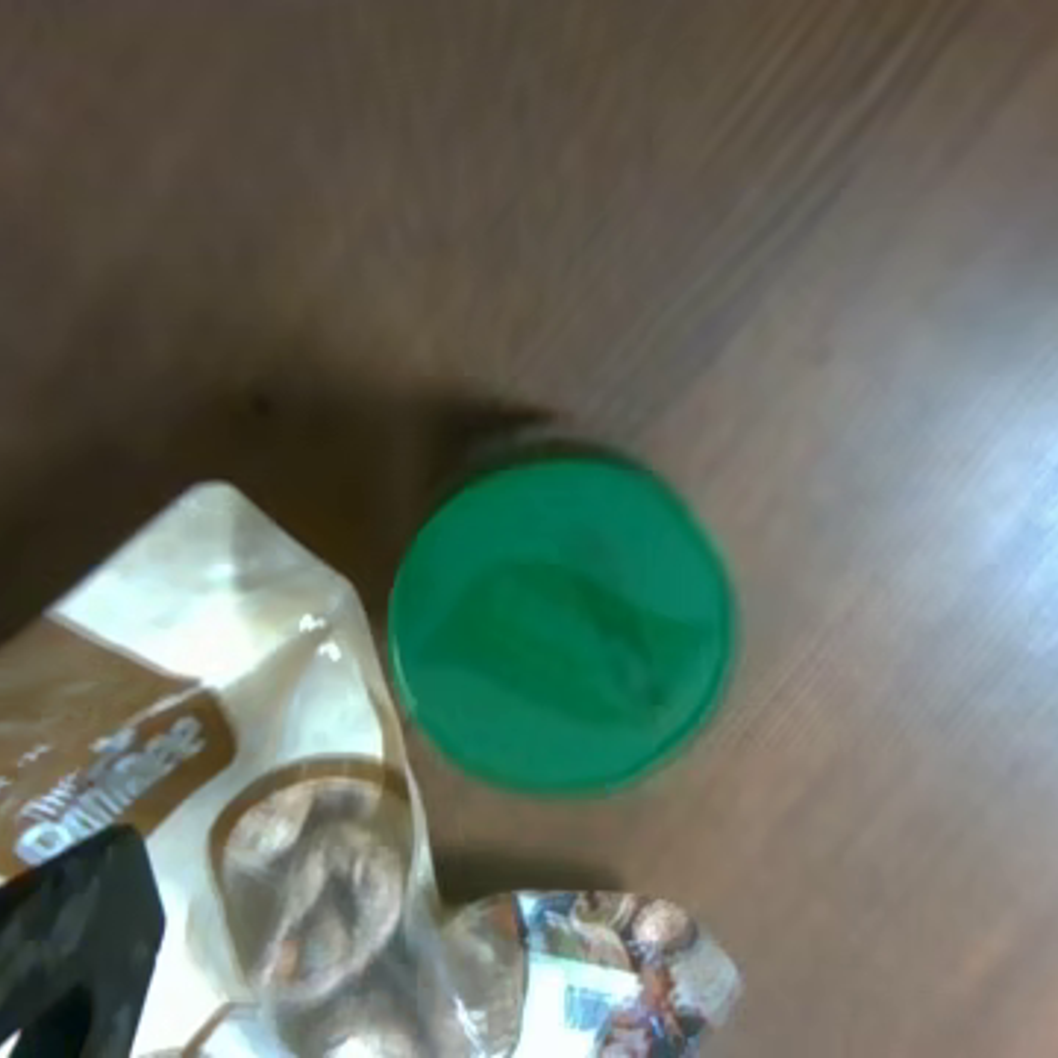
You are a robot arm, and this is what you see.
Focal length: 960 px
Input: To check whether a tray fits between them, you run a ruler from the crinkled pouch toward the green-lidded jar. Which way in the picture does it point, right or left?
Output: Right
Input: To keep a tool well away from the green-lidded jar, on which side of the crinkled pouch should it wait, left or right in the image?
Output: Left
